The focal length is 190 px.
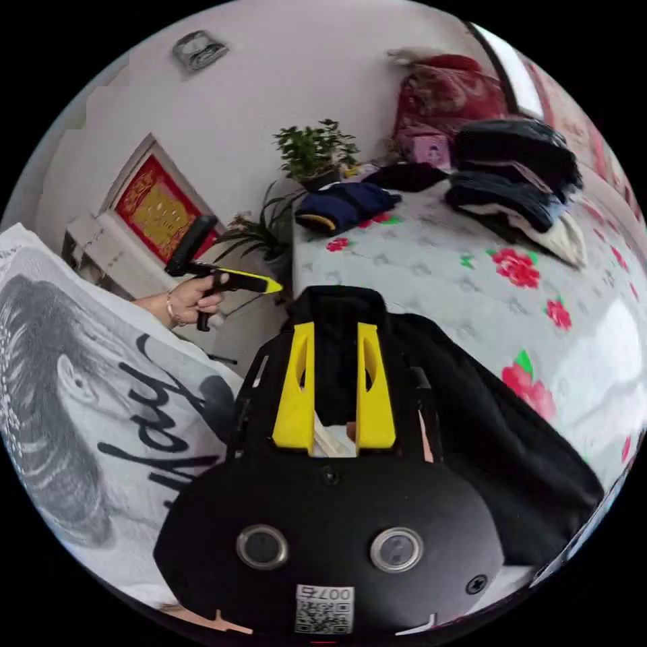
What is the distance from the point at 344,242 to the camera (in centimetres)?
69.6

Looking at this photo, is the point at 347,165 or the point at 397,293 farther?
the point at 347,165

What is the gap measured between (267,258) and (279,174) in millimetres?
736

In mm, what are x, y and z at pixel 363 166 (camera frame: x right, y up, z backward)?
(286, 1174, -1049)

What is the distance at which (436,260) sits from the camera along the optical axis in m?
0.48

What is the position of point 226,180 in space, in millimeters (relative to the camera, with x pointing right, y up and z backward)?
(-776, 1194, -1114)

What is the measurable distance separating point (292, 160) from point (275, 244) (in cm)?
81.9

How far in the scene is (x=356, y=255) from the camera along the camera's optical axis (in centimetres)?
62.1

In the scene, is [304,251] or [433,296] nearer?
[433,296]

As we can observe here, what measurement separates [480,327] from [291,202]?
1.57m

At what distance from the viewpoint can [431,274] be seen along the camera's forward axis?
458 mm

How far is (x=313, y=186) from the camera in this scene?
2.856ft

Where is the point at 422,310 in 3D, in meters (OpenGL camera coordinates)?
(0.235, 0.047, -0.416)

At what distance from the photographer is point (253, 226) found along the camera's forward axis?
1324mm

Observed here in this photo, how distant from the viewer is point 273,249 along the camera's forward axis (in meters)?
1.53

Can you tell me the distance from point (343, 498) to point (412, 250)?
64.0cm

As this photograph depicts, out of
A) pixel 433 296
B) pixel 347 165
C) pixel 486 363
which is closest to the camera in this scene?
pixel 486 363

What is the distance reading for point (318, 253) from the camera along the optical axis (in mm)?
716

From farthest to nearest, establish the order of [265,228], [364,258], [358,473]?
[265,228] > [364,258] > [358,473]

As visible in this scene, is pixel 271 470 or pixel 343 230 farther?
pixel 343 230

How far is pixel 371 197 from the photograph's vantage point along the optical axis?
68.7cm

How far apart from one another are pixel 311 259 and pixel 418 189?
685 millimetres

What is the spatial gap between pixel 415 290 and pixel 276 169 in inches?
58.83
